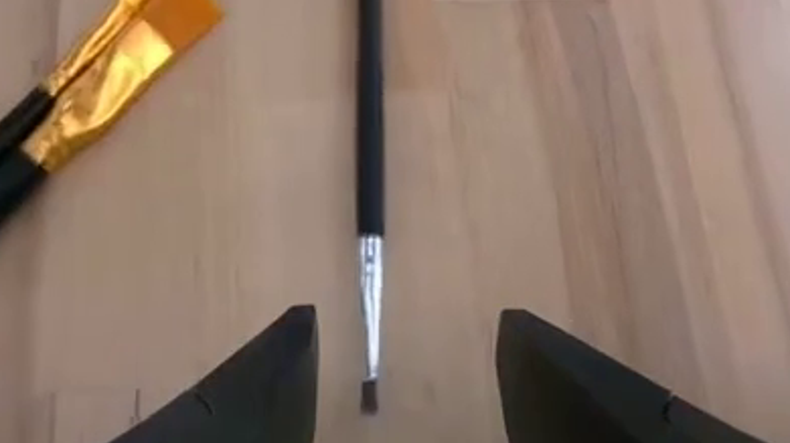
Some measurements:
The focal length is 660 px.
Give the two-axis move, ignoring depth, that centers the gripper on the thin brush at pixel column 371, row 92. Roughly is fine.
Left by 1cm / up by 4cm.
After going 3.6cm forward, am I still short of the thin brush at pixel column 371, row 92? (yes/no)
Yes.
